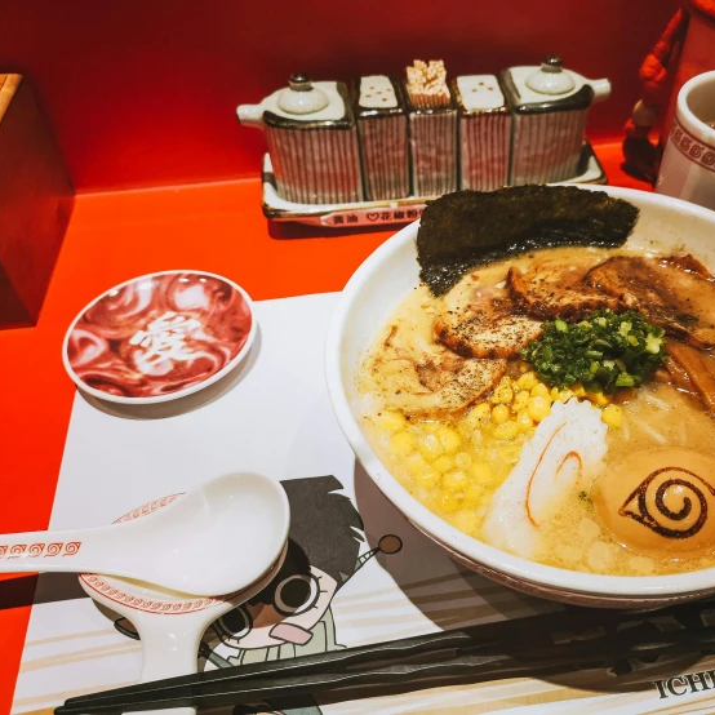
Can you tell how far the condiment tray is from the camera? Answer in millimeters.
Somewhere near 490 millimetres.

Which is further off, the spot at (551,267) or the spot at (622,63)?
The spot at (622,63) sits farther back.

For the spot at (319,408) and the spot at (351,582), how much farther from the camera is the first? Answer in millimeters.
Roughly 60 millimetres.

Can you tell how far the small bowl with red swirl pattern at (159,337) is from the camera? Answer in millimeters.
Its depth is about 427 millimetres.

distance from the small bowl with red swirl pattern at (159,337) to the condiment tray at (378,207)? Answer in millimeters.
Just about 141 millimetres.

